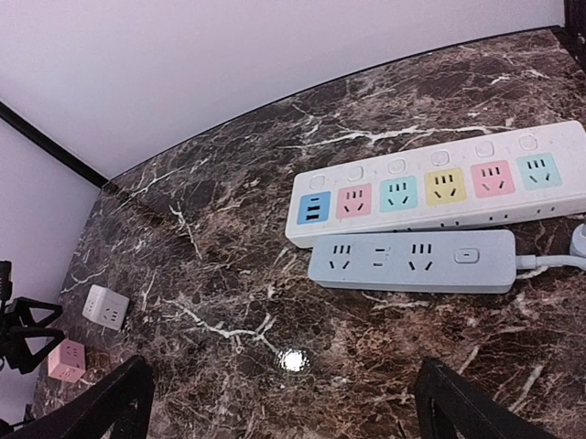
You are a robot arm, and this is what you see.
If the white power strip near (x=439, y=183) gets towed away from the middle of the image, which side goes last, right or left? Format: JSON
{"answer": "left"}
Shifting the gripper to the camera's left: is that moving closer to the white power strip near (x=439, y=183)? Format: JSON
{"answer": "no"}
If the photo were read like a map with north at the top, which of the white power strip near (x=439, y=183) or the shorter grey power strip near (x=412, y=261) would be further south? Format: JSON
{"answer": "the shorter grey power strip"}
